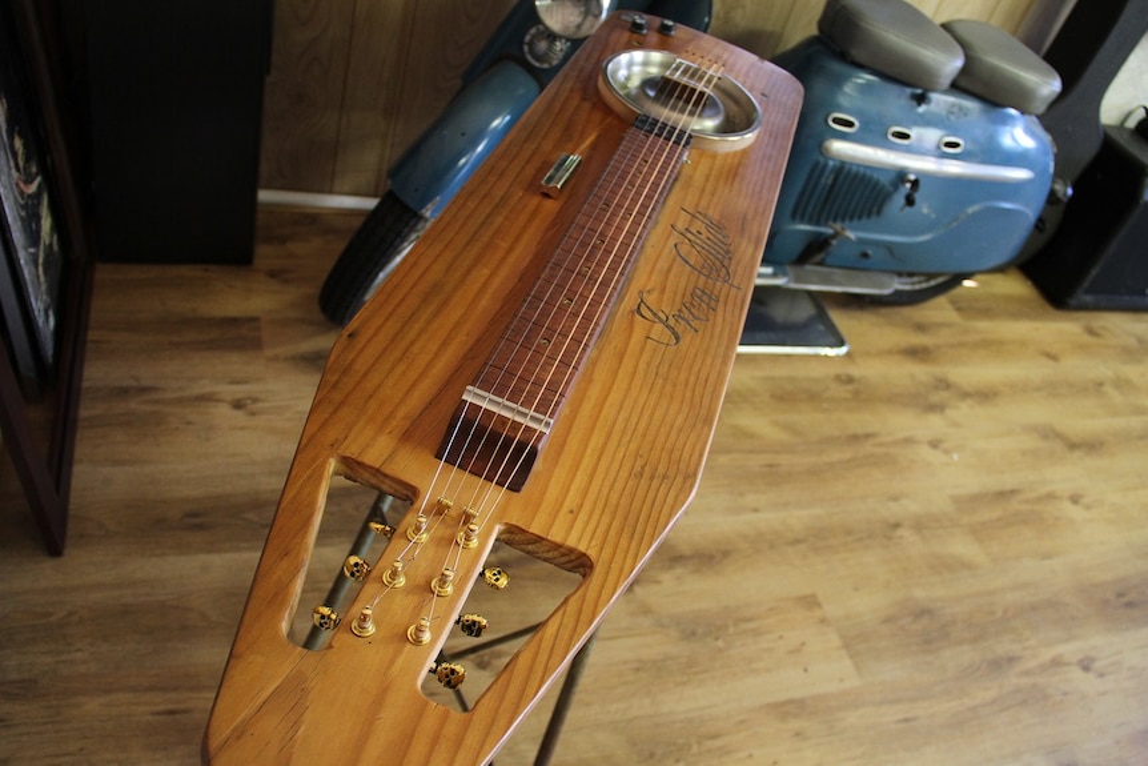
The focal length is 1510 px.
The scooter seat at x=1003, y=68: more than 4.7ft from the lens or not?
yes
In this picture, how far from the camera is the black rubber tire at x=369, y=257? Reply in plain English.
I'd say 9.8ft.
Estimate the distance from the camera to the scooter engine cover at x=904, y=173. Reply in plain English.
It's about 10.7ft away.
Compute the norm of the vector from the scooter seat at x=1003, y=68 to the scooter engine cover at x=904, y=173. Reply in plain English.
approx 1.0ft
